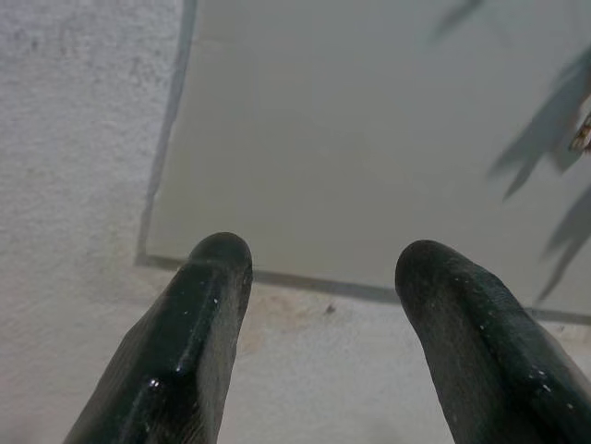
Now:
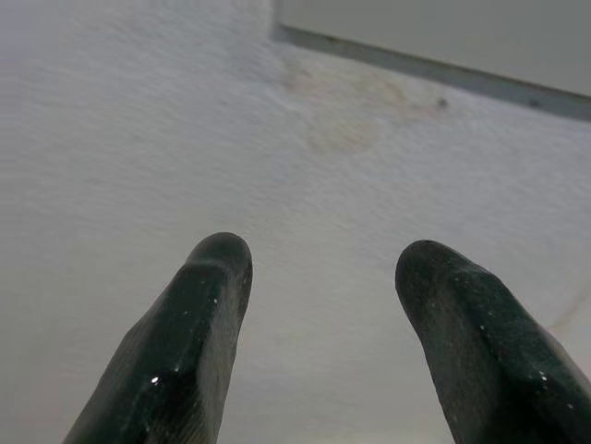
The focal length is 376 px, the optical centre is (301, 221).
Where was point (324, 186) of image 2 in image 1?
hidden
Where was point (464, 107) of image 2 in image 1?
[351, 313]
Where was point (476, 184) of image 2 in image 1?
[371, 373]
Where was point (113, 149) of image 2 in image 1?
out of view
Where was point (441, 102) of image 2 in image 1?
[329, 309]
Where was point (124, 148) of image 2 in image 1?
out of view
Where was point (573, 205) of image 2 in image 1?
hidden
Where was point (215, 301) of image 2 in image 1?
on the gripper
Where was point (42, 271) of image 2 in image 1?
out of view
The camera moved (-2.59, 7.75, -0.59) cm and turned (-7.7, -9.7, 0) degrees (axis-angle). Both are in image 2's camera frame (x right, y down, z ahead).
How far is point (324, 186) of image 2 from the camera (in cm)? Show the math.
In image 1: hidden, so can't triangulate
Depth ≈ 20.7 cm
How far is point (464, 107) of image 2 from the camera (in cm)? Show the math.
In image 1: (351, 313)
Lens distortion: small
Corrected for the turn = (351, 313) rotated by (7.7, 9.7, 0) degrees = (416, 263)
Disparity in y = 263 - 107 = 156 px
Pixels from centre = 263 - 221 = 42 px
Depth = (focal length * move down - pixels from centre * move ahead) / disparity = (376 * 7.75 - 42 * (-0.59)) / 156 = (2914 - (-24.78)) / 156 = 2938.78 / 156 = 18.8 cm
